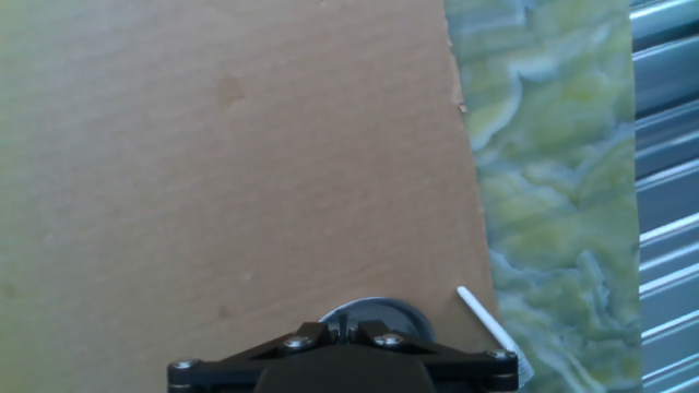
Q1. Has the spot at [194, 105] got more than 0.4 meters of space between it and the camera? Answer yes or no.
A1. no

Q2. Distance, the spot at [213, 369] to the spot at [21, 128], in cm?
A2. 14.7 centimeters

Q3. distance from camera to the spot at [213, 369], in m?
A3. 0.114 meters

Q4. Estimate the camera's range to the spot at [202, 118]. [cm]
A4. 21.2 centimeters

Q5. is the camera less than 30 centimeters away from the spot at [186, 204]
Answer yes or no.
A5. yes

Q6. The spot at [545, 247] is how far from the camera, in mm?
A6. 288 millimeters

